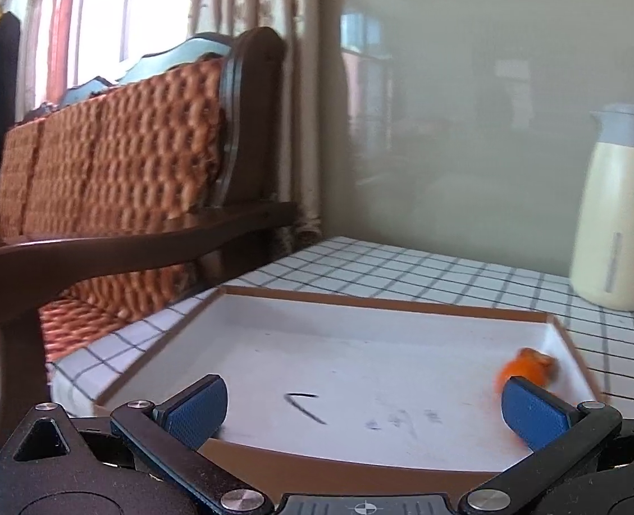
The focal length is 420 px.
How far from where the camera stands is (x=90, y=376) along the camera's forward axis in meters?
0.338

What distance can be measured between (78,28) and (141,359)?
1.922 metres

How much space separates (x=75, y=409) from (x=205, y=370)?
13.6cm

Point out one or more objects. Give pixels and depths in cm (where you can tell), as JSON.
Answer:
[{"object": "shallow tray", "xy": [388, 304], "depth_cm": 38.4}, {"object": "wooden sofa", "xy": [114, 182], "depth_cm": 86.1}, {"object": "orange fruit", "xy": [527, 370]}, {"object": "cream thermos jug", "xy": [627, 209], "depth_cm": 41.0}]

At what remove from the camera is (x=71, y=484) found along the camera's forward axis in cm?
5.7

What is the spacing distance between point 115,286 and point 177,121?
0.371 m

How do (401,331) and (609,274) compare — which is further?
(609,274)

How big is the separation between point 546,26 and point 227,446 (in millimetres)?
696

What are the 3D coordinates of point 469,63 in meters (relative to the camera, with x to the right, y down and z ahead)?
(0.242, -0.325, 0.610)

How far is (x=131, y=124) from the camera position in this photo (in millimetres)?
842

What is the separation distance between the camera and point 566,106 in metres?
0.537

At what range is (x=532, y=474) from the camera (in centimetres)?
6.1

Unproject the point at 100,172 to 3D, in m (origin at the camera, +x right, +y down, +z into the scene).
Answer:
(-0.529, -0.209, 0.910)

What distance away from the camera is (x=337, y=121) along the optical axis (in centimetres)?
77.4

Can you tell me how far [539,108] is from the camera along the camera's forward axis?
563 mm

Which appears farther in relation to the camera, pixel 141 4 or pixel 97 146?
pixel 141 4

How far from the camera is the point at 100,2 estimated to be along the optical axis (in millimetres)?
1372

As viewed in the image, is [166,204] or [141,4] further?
[141,4]
